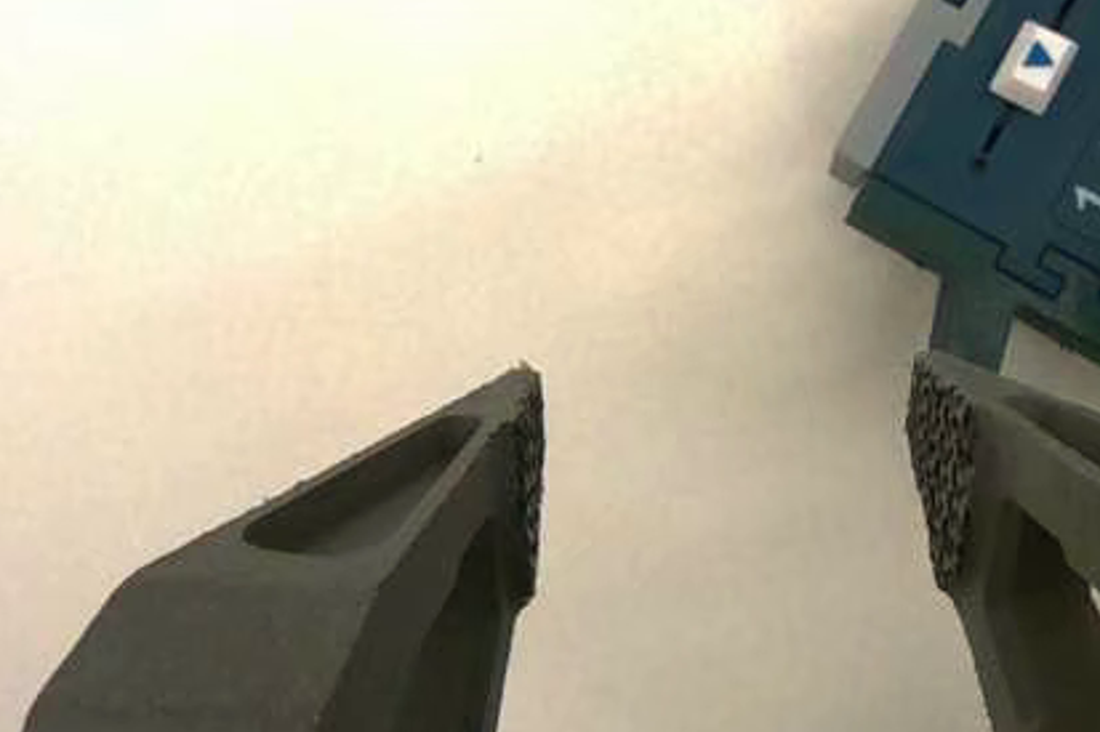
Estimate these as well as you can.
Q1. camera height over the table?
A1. It's 0.372 m up.

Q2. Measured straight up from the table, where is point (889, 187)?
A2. It's 0.086 m up.

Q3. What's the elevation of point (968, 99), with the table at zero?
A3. Its height is 0.087 m.

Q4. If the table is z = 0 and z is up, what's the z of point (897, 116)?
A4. Its height is 0.087 m.

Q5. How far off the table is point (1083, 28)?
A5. It's 0.087 m up.

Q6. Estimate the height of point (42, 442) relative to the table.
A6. Its height is 0.000 m.

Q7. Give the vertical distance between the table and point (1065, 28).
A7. It's 0.087 m up.

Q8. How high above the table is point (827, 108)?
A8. Its height is 0.000 m.

